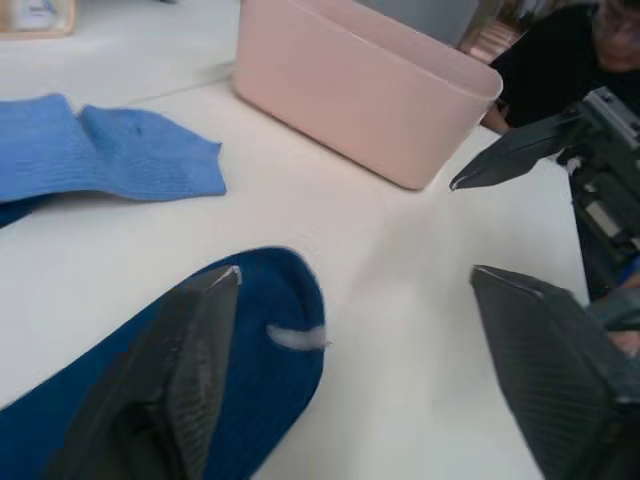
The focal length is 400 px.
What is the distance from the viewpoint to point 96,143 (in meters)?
0.23

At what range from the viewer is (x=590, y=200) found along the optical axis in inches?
7.48

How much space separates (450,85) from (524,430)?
261 mm

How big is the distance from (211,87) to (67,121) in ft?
0.56

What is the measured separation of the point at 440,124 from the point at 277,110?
143 mm

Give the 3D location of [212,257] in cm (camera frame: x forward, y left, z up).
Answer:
(20.9, 5.6, -0.9)

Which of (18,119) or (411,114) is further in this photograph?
(411,114)

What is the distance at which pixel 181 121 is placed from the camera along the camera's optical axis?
0.30m

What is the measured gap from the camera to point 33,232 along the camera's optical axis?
0.609ft

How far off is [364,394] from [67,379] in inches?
4.61

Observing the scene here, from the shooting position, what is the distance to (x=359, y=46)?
0.29m

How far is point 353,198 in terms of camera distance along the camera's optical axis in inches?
11.99

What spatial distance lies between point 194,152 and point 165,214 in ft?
0.21

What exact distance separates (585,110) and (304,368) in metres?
0.18

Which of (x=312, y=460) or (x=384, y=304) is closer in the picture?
(x=312, y=460)

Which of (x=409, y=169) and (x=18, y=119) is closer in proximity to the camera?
(x=18, y=119)

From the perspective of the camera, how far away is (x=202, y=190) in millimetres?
244

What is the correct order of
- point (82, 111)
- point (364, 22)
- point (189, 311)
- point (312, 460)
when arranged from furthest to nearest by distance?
point (364, 22) > point (82, 111) > point (312, 460) > point (189, 311)

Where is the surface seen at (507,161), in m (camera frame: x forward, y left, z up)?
(0.181, -0.087, 0.036)

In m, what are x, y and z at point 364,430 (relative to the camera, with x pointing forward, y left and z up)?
(0.164, -0.019, -0.079)

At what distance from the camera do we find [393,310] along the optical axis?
22.3 cm

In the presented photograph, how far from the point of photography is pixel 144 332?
68 millimetres

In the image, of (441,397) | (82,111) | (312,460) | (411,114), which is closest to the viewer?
(312,460)
